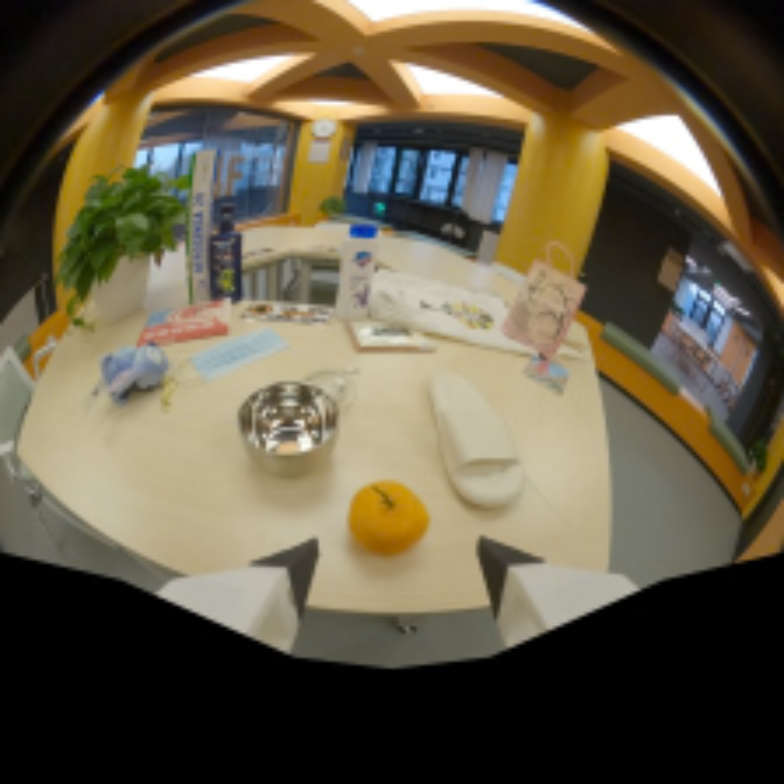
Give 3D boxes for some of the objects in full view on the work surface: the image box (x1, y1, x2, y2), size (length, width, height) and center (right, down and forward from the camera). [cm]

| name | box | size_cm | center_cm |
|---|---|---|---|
| orange fruit | [350, 480, 430, 553] | [6.4, 5.9, 7.2] | [-0.6, 11.9, 26.0] |
| white slipper | [430, 371, 522, 508] | [23.1, 9.6, 4.1] | [10.1, 5.0, 40.1] |
| metal bowl | [238, 382, 340, 480] | [10.8, 10.3, 6.1] | [-11.4, 4.9, 32.6] |

